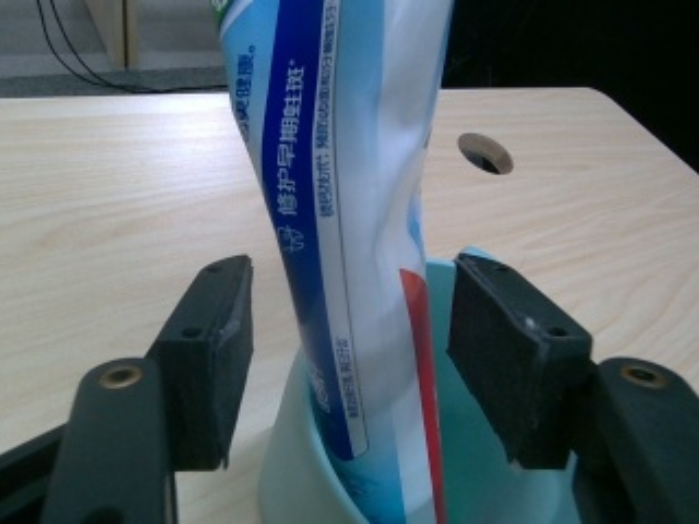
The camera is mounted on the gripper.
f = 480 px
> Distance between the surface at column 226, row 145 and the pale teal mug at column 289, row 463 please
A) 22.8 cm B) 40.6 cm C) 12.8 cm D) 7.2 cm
A
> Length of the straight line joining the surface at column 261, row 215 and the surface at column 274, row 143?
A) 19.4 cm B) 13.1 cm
A
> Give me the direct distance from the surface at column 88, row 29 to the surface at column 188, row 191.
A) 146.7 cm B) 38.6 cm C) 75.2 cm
A
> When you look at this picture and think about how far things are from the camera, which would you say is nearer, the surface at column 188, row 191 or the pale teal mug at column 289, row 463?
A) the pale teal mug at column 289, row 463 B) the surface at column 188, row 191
A
